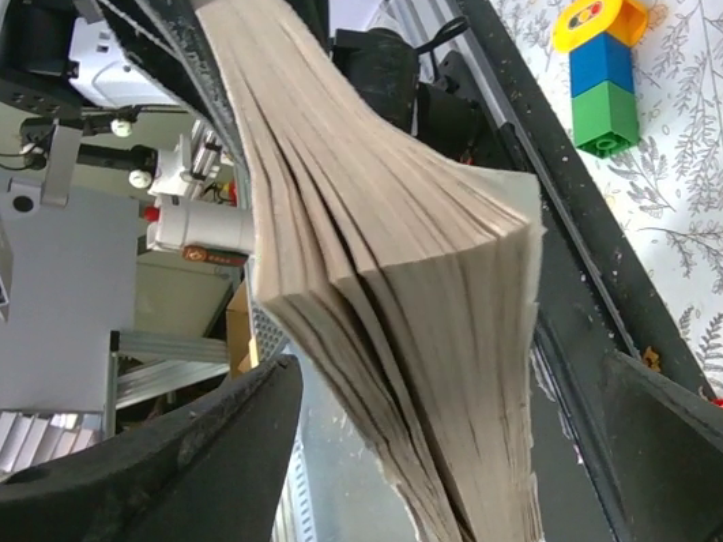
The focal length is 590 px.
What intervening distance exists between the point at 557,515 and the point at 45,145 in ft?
2.657

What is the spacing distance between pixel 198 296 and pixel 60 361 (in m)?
1.092

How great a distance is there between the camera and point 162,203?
918 millimetres

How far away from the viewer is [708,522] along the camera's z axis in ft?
0.254

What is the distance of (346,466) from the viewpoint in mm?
654

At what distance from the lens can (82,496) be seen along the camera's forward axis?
0.068 meters

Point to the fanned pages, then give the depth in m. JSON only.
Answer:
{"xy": [394, 273], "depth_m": 0.095}

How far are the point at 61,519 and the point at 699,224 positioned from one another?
0.367 metres

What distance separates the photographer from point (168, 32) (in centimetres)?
16.8

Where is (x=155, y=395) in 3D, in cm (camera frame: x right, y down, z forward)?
(-85.3, 52.7, 261.7)

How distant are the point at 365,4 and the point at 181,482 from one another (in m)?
0.783

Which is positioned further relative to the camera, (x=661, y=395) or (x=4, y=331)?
(x=4, y=331)

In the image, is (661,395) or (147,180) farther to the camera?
(147,180)

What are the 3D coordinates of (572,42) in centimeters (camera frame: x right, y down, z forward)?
(15.4, -16.7, 41.6)

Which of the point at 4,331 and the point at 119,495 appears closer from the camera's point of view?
the point at 119,495

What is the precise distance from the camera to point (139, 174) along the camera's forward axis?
145.7 cm

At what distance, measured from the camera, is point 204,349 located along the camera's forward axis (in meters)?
2.706

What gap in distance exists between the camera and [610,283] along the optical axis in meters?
0.395
